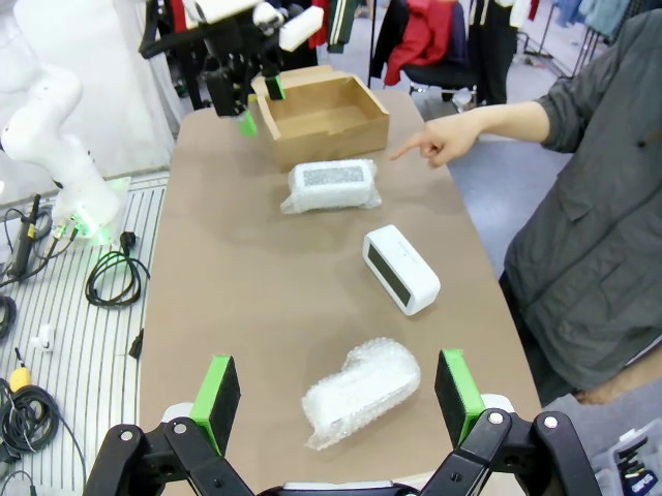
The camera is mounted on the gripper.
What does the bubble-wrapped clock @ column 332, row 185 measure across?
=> about 3.6 inches
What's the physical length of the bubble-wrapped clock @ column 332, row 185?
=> about 6.0 inches
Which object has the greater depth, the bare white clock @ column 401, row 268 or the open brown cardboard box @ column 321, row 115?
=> the open brown cardboard box
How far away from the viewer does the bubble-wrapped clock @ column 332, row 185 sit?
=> about 25.9 inches
